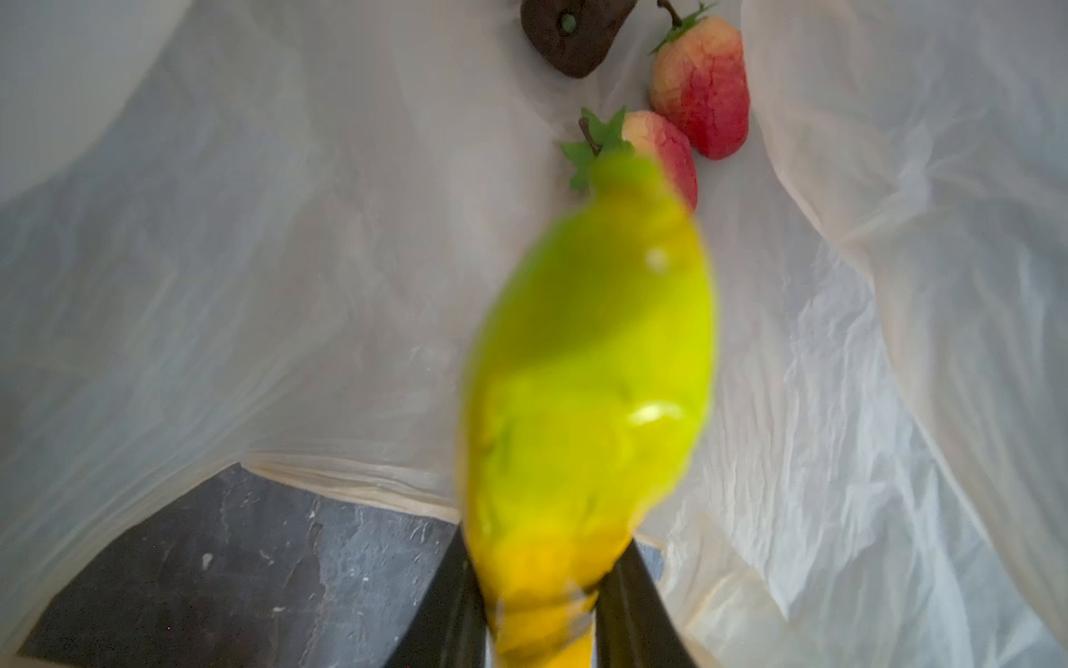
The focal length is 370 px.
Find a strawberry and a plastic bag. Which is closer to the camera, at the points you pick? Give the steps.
Strawberry: pixel (698, 93), depth ~ 21.0 cm
Plastic bag: pixel (253, 272), depth ~ 16.3 cm
Depths: 16.3 < 21.0
Closer: plastic bag
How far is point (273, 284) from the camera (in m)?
0.165
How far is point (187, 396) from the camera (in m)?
0.153
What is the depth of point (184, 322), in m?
0.154
